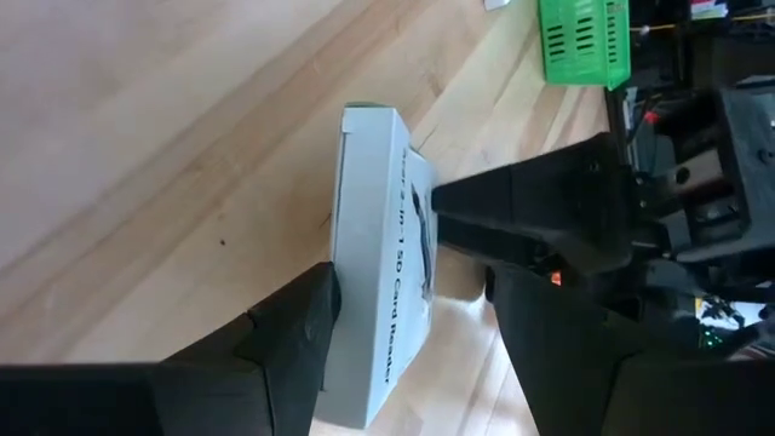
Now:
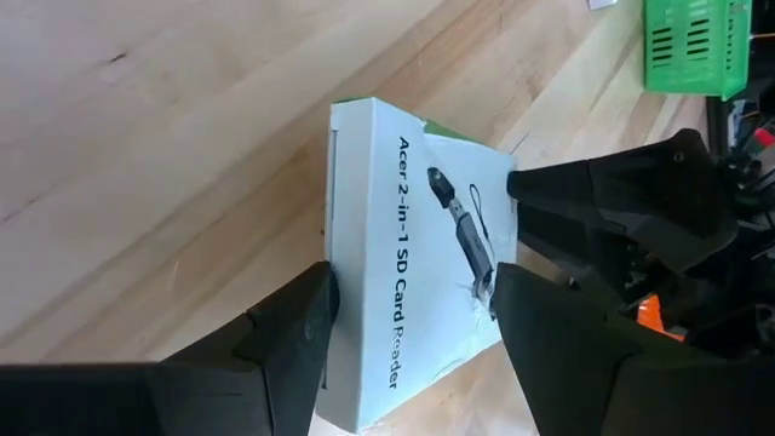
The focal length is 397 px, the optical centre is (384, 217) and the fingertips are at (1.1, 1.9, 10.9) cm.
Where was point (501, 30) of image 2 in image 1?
[399, 32]
